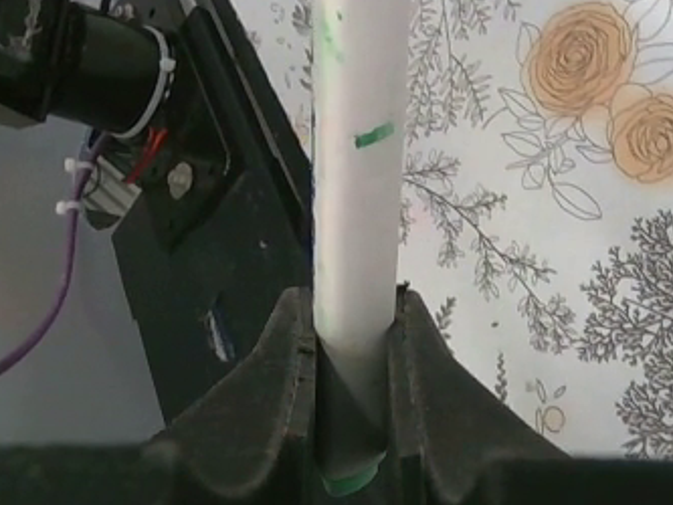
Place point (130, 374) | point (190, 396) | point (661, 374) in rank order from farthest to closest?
point (130, 374) > point (190, 396) > point (661, 374)

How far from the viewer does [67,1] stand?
15.53 inches

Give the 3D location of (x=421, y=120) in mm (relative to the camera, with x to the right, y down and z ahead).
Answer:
(33, -51, 303)

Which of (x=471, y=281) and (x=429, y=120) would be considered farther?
(x=429, y=120)

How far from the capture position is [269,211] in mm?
368

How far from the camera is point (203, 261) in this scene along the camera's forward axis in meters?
0.398

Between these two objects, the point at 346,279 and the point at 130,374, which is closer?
the point at 346,279

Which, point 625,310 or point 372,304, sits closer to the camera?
point 372,304

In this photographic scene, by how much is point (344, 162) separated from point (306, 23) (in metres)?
0.279

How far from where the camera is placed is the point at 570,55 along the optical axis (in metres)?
0.258

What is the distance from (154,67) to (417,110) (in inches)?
7.14

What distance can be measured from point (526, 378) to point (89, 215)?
0.331 metres

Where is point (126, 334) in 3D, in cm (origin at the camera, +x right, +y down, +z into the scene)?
(-11.4, 4.4, 43.9)

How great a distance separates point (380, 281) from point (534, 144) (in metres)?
0.164

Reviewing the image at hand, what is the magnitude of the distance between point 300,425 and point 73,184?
0.461m

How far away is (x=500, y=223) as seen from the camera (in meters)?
0.268

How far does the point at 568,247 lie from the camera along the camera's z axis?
0.812 feet

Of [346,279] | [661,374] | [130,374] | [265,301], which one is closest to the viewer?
[346,279]

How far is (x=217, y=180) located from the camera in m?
0.391

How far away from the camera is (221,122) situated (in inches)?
15.81

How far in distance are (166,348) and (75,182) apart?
164mm

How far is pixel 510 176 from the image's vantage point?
26.8 centimetres

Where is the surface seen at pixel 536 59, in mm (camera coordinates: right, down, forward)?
(69, -67, 268)
